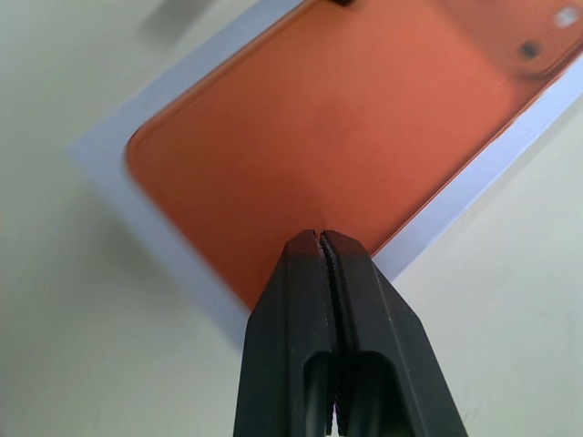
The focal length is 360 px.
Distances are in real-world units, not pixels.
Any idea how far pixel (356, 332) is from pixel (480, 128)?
84 millimetres
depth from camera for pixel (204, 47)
112 millimetres
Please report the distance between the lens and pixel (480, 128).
111 millimetres
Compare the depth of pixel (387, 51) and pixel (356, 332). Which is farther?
Pixel (387, 51)
